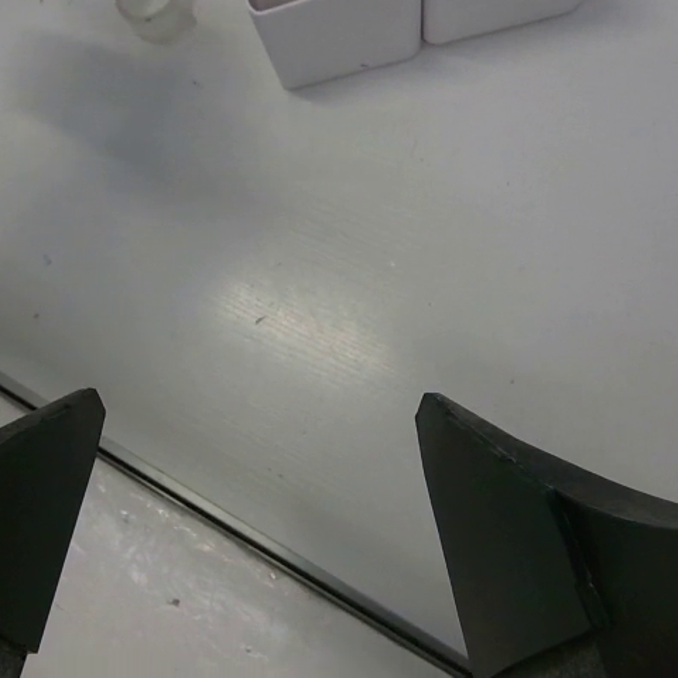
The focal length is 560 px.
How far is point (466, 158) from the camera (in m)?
0.32
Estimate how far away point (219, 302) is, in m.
0.34
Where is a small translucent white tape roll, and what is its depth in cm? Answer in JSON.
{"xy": [160, 31], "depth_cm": 39.4}
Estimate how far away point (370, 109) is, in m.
0.34
